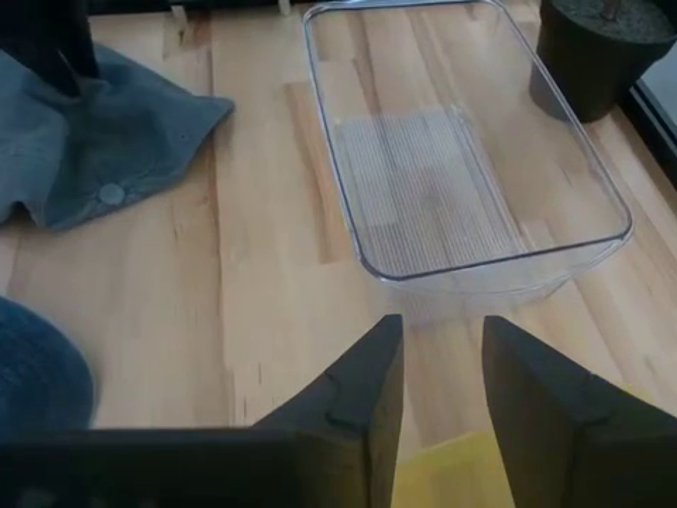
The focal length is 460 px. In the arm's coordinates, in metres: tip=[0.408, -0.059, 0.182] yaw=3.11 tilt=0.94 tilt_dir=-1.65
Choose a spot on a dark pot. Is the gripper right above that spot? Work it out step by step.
Dark pot: pixel (605, 44)
Spot straight below the gripper: (402, 467)
Error right in the picture ≈ 0.150 m
Error up in the picture ≈ 0.287 m
Picture right, in the arm's axes = (cos(yaw), sin(yaw)) = (cos(3.11), sin(3.11)) = (-1.000, 0.032)
Picture up, in the arm's axes = (-sin(yaw), cos(yaw)) = (-0.032, -1.000)
Move = error right × picture right + error up × picture up = 0.150 × (-1.000, 0.032) + 0.287 × (-0.032, -1.000) = (-0.159, -0.282) m
New position = tip + move = (0.408, -0.059) + (-0.159, -0.282) = (0.249, -0.341) m
Distance to move = √((-0.159)² + (-0.282)²) = 0.324 m
Lined up (within 0.02 m)? 0.324 ≥ 0.02, so no
